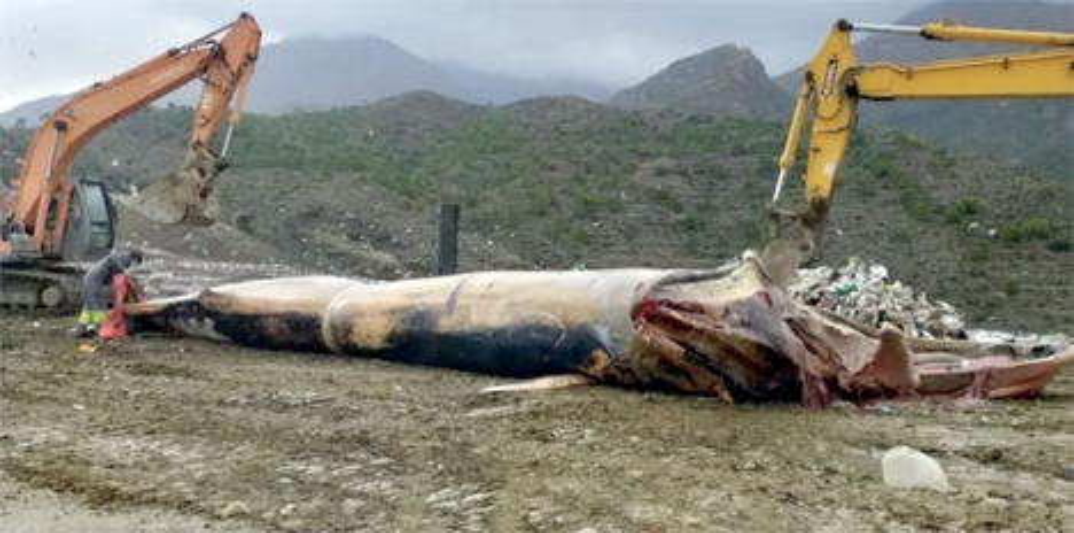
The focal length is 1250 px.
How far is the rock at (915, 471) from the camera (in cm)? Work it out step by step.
Opposite edges: (880, 466), (945, 471)
Real span: about 26.1 cm
Span in the image = sqrt((945 - 880)^2 + (471 - 466)^2) = 65 px
Distance = focal length * real span / span in the image = 1250 * 26.1 / 65 = 501.9 cm
